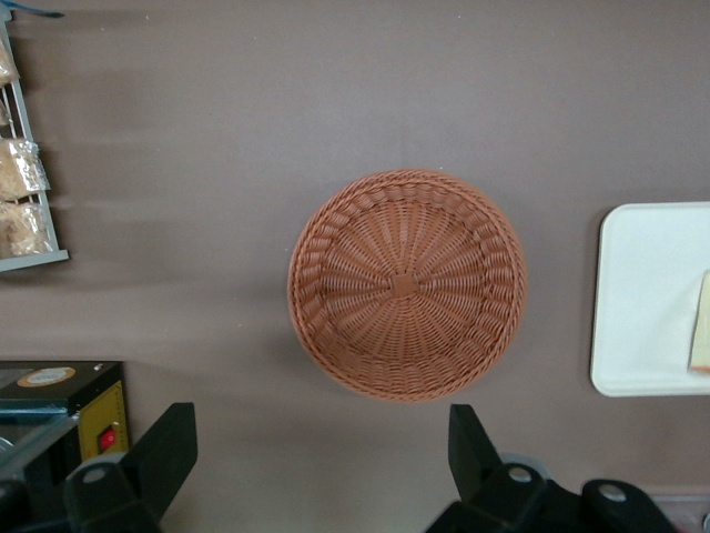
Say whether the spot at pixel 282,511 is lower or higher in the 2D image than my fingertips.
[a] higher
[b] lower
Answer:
b
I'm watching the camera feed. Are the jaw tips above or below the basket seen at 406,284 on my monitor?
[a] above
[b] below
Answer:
b
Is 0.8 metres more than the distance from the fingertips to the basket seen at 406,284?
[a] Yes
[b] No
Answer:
a
